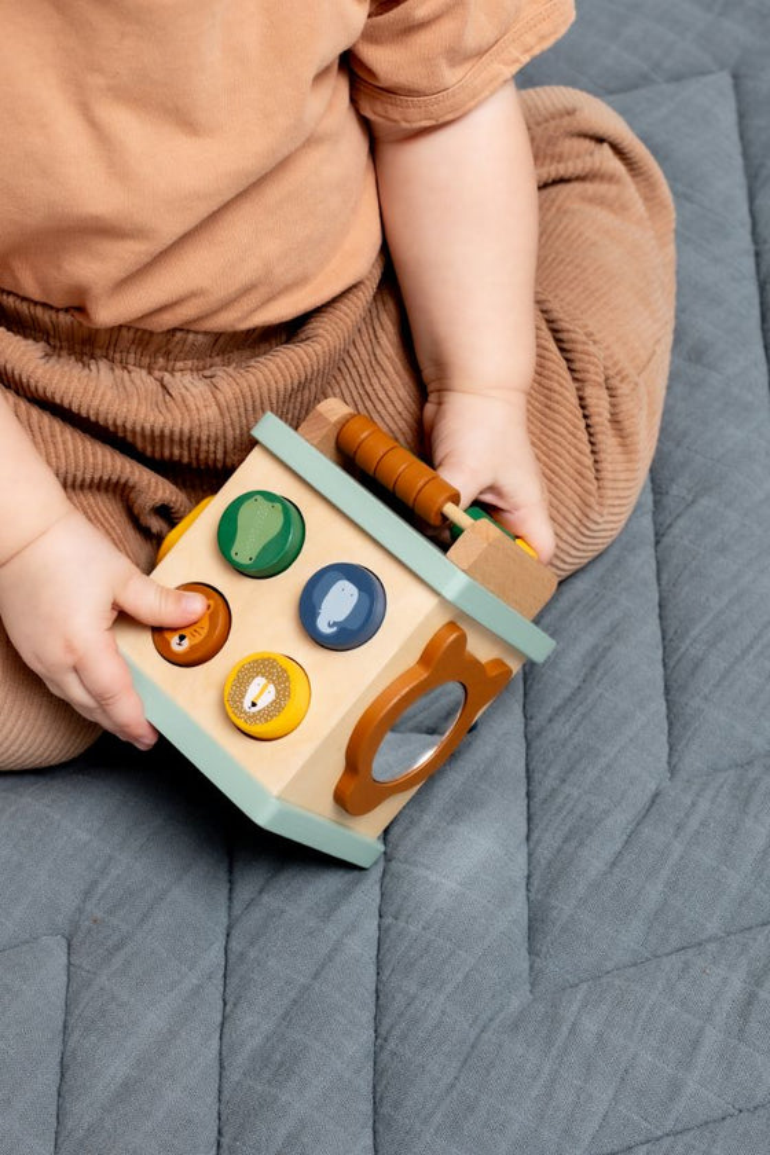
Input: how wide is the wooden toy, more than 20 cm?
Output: No.
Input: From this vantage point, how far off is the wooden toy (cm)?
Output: 74.6 cm, roughly.
